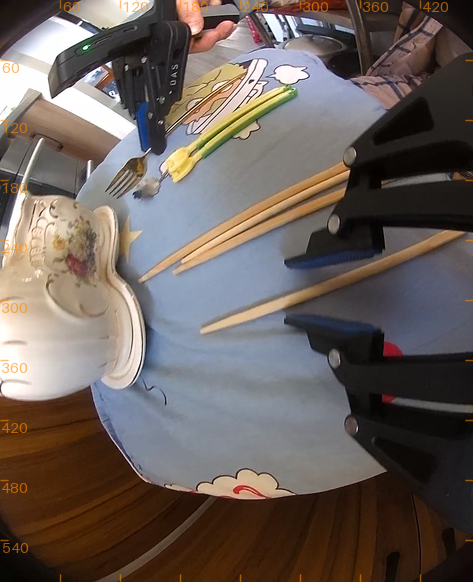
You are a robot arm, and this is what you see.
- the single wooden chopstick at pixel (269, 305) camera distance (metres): 0.13
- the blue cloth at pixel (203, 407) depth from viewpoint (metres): 0.14
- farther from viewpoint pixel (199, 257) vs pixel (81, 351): pixel (199, 257)
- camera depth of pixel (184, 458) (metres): 0.14
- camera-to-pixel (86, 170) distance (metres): 0.52
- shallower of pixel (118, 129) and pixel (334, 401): pixel (334, 401)
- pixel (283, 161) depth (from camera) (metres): 0.14
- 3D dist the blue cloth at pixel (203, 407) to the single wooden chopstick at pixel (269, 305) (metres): 0.09
